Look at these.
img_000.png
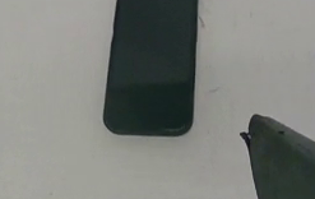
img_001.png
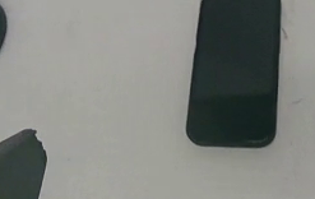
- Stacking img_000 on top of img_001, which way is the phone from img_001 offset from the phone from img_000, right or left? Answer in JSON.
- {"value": "right"}
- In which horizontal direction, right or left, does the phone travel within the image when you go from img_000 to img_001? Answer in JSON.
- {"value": "right"}
